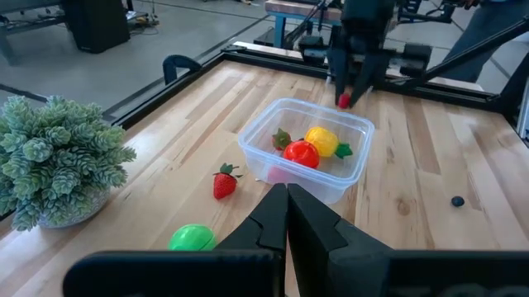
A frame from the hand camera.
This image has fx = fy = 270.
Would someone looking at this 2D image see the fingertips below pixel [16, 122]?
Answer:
yes
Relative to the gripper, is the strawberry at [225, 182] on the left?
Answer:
yes
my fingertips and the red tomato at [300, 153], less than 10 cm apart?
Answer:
no
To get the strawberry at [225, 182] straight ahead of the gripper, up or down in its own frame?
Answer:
down
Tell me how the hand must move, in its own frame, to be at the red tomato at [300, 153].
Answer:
3.8 cm to the right; 8.0 cm down; 26.7 cm forward
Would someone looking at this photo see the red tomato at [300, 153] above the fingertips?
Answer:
yes
